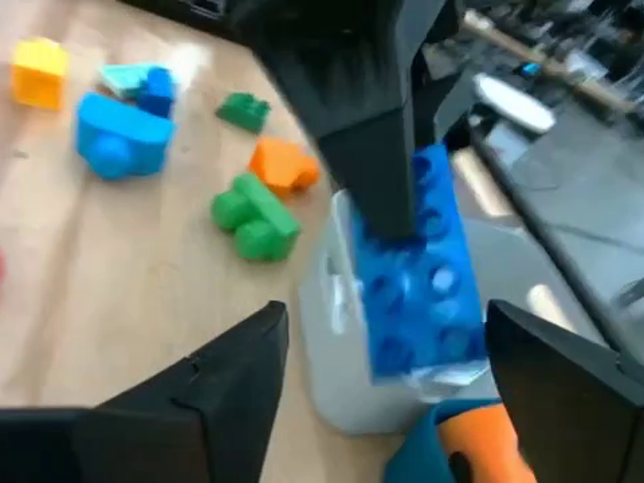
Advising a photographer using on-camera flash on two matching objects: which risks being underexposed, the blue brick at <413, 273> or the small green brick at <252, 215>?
the small green brick
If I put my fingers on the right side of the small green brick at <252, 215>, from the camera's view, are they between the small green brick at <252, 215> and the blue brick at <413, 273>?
yes
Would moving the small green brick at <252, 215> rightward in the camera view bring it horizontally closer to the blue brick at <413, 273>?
yes
